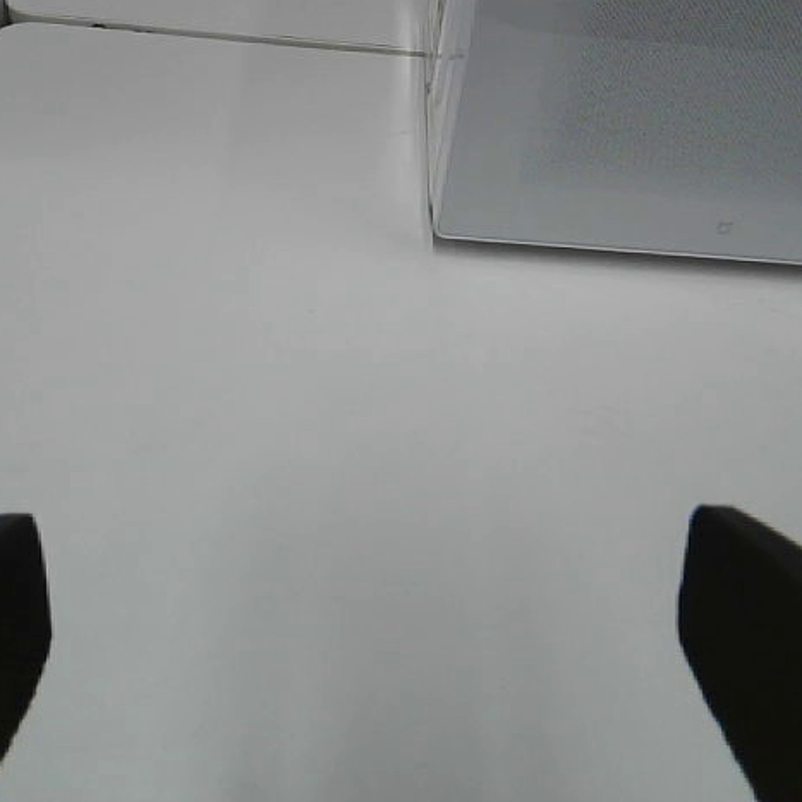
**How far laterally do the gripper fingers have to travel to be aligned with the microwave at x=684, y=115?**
17.1 centimetres to the right

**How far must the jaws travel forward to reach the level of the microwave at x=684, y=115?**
36.1 centimetres

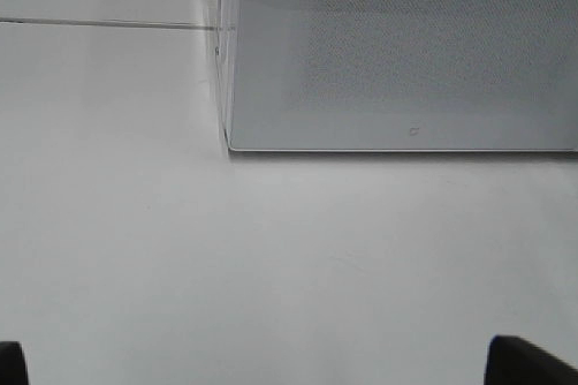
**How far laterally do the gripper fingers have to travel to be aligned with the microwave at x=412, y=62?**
13.1 centimetres to the right

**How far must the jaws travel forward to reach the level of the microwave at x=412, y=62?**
38.6 centimetres

